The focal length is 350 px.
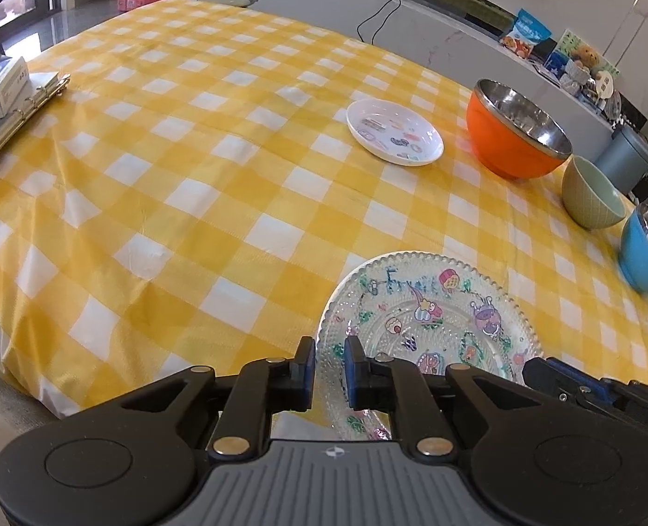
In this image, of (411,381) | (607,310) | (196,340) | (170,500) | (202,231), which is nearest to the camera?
(170,500)

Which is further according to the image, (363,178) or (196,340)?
(363,178)

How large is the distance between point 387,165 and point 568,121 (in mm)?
1659

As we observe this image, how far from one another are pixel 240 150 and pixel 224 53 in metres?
0.194

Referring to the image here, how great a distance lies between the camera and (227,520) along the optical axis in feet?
0.136

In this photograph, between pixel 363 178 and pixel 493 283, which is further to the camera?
pixel 363 178

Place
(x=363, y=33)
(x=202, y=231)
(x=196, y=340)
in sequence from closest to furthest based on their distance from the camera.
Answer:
(x=196, y=340)
(x=202, y=231)
(x=363, y=33)

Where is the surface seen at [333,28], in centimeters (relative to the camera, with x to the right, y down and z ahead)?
(3.8, -114.5, 141.3)

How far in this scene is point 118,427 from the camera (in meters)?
0.058

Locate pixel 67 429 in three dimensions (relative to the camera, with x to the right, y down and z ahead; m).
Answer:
(-0.055, 0.036, 0.053)

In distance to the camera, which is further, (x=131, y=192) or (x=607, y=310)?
(x=607, y=310)

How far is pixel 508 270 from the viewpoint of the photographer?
254mm

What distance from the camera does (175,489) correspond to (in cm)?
4.5

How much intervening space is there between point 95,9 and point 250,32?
205.2cm

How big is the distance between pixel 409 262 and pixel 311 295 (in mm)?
64

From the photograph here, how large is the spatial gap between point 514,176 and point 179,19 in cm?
50.8

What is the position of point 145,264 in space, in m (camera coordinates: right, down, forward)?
(-0.104, 0.001, 0.183)

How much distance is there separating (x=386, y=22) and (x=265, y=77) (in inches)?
54.58

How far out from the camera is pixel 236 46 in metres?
0.362

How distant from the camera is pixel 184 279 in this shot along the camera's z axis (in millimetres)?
185

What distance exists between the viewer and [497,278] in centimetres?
24.5

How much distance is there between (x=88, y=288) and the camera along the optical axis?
164 millimetres

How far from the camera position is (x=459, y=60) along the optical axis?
1.332 metres
